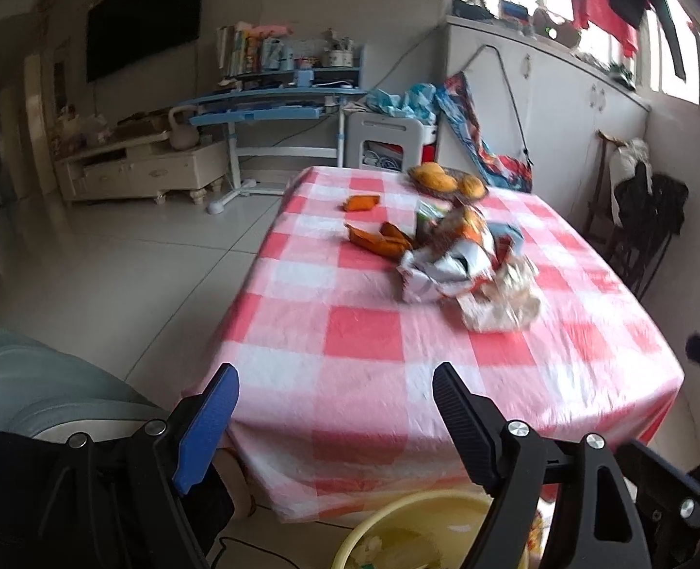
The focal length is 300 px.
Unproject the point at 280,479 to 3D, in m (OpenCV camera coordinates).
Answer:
(-0.056, 0.164, 0.207)

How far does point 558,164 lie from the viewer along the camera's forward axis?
1.102 m

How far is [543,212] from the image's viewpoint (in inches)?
18.42

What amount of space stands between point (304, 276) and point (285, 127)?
4.811 ft

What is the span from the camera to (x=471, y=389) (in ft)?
0.592

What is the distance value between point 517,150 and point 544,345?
49.86 inches

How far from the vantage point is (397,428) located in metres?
0.158

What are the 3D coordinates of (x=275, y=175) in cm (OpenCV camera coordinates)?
(-42.5, -63.8, 162.3)

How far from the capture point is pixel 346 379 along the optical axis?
183 mm

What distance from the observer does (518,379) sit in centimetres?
18.6

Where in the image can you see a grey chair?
(21,386)

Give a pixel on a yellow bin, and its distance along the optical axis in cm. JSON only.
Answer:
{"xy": [414, 507], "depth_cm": 27.6}

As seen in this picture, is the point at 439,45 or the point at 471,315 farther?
the point at 439,45

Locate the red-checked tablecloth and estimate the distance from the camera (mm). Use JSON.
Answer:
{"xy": [360, 332], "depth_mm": 218}

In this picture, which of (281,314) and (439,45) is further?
(439,45)

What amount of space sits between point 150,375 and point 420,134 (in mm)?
1261

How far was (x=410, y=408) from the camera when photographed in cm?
16.8

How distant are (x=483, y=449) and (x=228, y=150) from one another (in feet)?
5.589

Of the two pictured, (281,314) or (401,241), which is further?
(401,241)

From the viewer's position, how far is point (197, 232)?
1179mm
